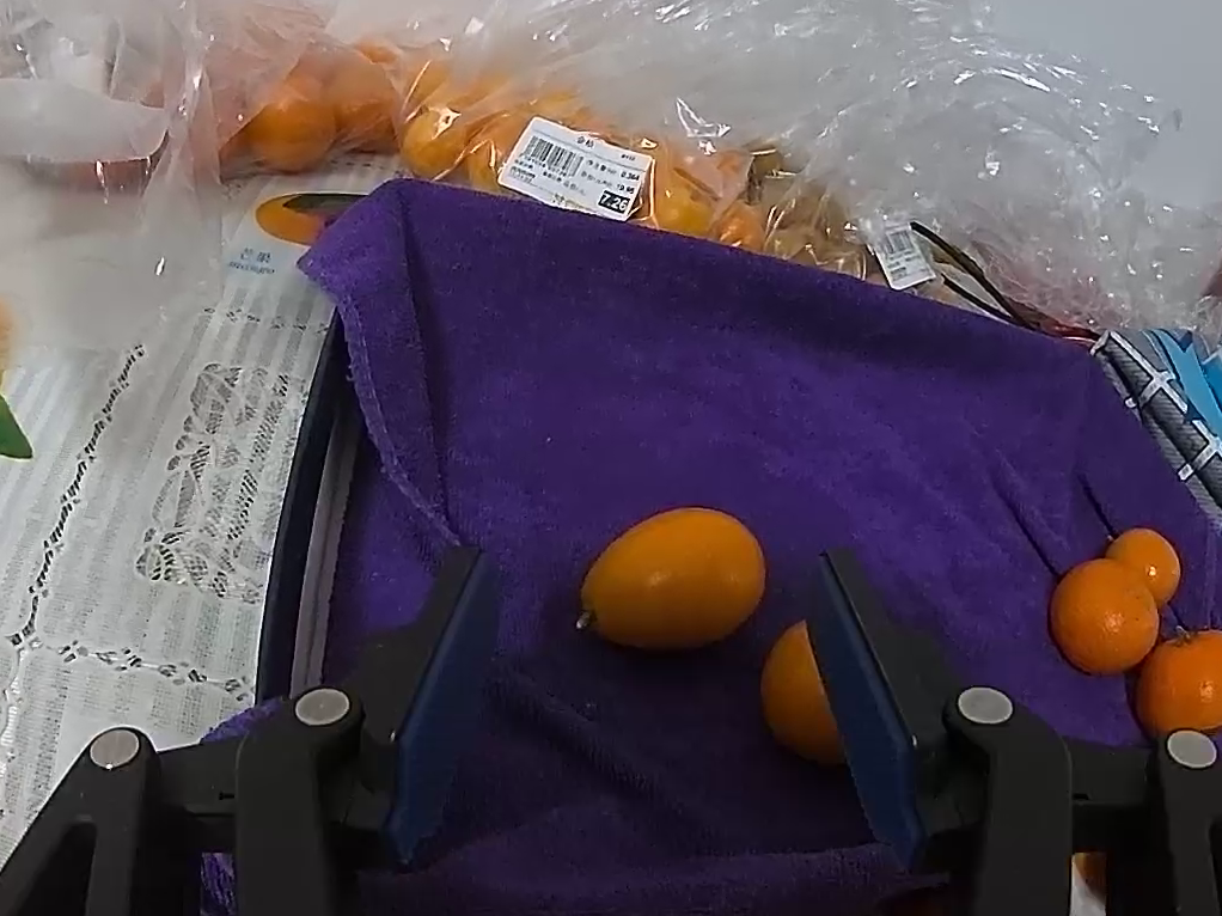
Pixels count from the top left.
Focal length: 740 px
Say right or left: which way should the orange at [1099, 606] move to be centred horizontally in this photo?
left

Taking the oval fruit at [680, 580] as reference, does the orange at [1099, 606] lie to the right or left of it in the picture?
right

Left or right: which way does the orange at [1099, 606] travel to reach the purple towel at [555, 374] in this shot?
left

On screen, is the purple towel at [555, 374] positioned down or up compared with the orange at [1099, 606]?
up

